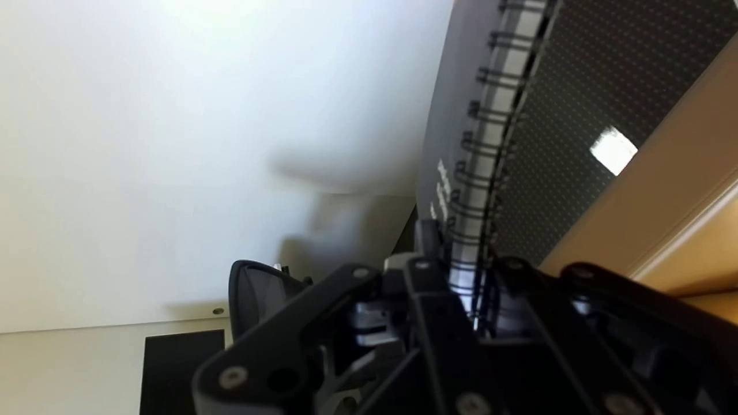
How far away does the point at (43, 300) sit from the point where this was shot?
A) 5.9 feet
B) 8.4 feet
A
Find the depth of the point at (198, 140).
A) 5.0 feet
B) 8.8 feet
A
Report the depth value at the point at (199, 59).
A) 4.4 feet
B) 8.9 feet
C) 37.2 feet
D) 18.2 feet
A
